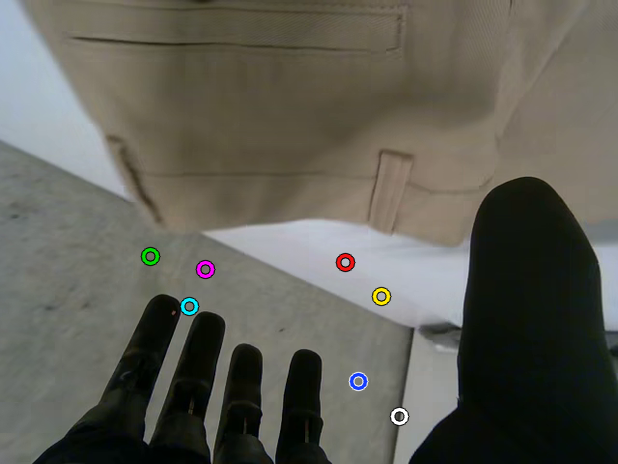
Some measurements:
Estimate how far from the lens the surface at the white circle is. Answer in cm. 84.1 cm
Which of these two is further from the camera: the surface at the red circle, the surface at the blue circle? the surface at the blue circle
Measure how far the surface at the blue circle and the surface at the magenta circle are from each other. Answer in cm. 40.4 cm
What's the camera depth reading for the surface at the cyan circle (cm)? 57.4 cm
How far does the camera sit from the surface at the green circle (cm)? 54.6 cm
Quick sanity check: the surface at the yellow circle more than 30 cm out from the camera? yes
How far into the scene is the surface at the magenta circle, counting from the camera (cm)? 59.7 cm
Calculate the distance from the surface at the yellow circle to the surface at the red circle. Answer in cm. 17.4 cm
